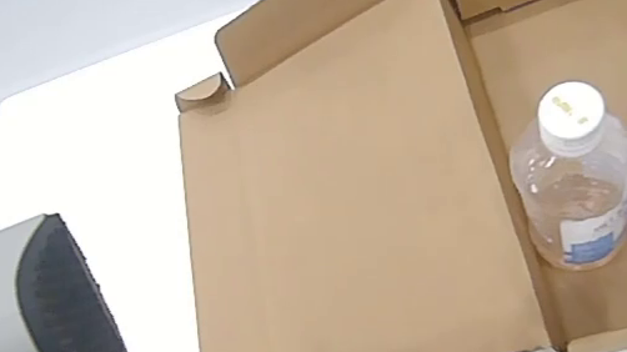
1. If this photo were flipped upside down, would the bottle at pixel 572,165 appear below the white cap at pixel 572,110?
no
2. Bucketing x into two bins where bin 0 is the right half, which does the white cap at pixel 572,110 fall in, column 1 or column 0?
column 0
